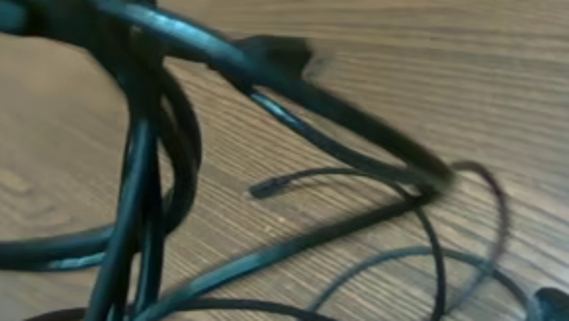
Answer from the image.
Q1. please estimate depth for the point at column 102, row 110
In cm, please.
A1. 58.3 centimetres

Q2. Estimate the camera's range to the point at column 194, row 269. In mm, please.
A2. 455 millimetres

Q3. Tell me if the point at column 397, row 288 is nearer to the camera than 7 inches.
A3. no

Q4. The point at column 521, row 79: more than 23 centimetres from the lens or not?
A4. yes

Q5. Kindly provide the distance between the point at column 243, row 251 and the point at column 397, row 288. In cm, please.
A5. 11.0 centimetres

